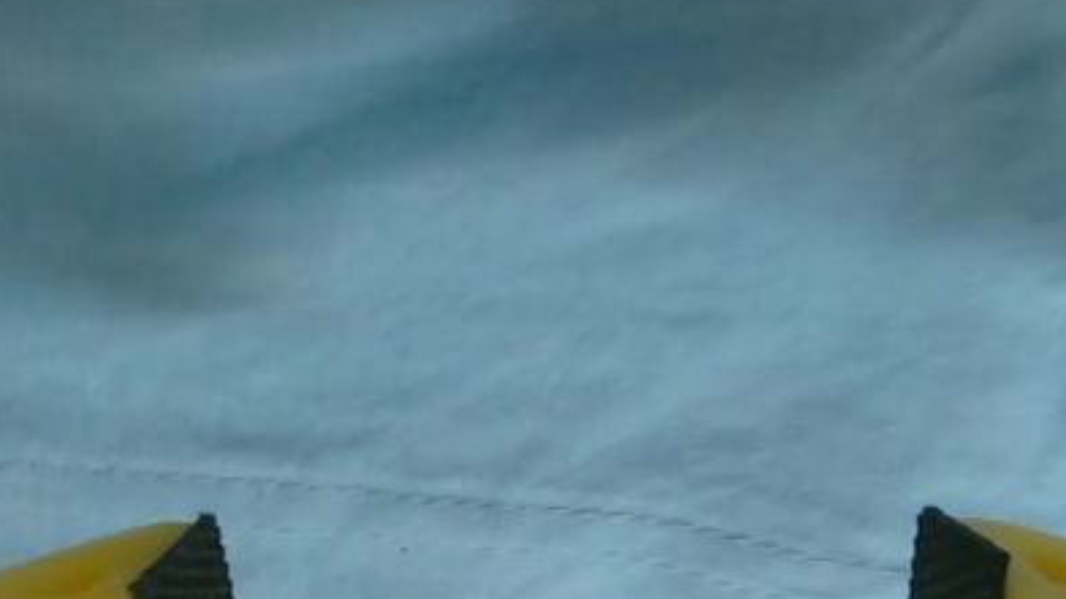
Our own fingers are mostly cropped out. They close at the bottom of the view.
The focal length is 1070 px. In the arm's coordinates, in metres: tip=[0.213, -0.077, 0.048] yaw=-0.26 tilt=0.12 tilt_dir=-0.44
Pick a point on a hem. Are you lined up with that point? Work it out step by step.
Hem: pixel (495, 570)
Going straight down, the gripper lands at: (530, 358)
Gap right in the image ≈ -0.005 m
Gap up in the image ≈ -0.035 m
Image right, in the arm's axes = (cos(yaw), sin(yaw)) = (cos(-0.26), sin(-0.26)) = (0.966, -0.257)
Image up, in the arm's axes = (-sin(yaw), cos(yaw)) = (0.257, 0.966)
Move = gap right × image right + gap up × image up = -0.005 × (0.966, -0.257) + (-0.035) × (0.257, 0.966) = (-0.014, -0.033) m
Target = tip + move = (0.213, -0.077) + (-0.014, -0.033) = (0.199, -0.110) m
Distance to move = √((-0.014)² + (-0.033)²) = 0.036 m
Lined up (within 0.02 m)? 0.036 ≥ 0.02, so no
